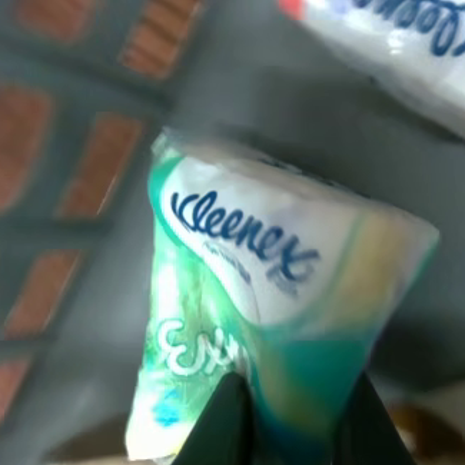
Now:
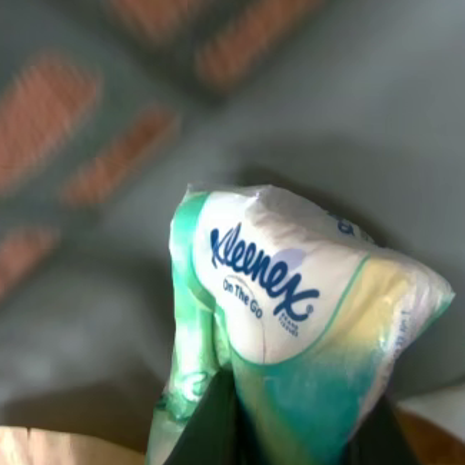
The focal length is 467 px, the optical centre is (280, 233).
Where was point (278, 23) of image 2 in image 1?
[112, 162]
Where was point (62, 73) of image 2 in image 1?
out of view
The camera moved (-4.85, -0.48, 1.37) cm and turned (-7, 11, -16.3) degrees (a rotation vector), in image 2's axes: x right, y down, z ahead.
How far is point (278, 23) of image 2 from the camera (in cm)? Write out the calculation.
Match in image 1: (112, 162)
Lens distortion: small
With the camera's turn undone = (112, 162) rotated by (7, -11, 16.3) degrees = (35, 29)
Shift in x = 35 − 278 = -243 px
Pixels from centre = 35 − 280 = -245 px
Depth = (focal length × move right − pixels from centre × move ahead) / shift = (467 × (-4.85) − (-245) × 1.37) / (-243) = (-2264.95 − (-335.65)) / (-243) = -1929.3 / (-243) = 7.9 cm
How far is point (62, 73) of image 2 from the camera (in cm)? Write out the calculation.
Match in image 1: out of view, so can't triangulate
Depth ≈ 6.0 cm
